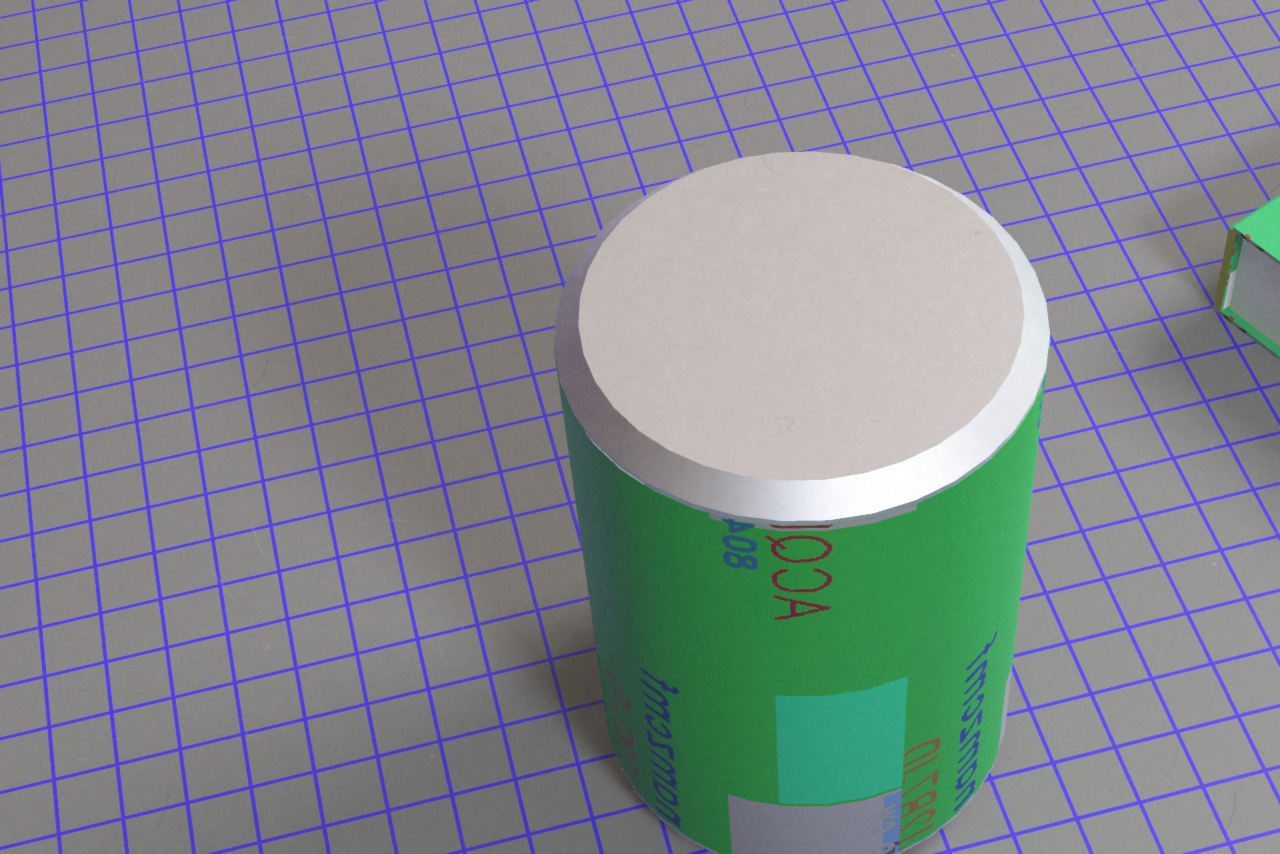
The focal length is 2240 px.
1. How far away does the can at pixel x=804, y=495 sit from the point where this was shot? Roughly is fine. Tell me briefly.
31 centimeters.
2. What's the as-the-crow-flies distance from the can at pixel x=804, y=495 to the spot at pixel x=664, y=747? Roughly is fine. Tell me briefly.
It's about 8 centimeters.
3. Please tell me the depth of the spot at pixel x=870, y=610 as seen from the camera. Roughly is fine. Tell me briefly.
Close to 33 centimeters.
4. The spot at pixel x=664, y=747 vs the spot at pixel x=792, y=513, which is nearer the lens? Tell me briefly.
I'd say the spot at pixel x=792, y=513.
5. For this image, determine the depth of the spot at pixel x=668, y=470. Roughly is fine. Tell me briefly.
It's roughly 32 centimeters from the lens.
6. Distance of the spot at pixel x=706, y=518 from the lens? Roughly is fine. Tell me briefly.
That's 32 centimeters.
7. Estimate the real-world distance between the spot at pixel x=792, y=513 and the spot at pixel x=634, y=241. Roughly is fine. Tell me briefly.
Best guess: 6 centimeters.
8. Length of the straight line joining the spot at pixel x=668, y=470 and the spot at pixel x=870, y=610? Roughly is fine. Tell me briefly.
I get 4 centimeters.
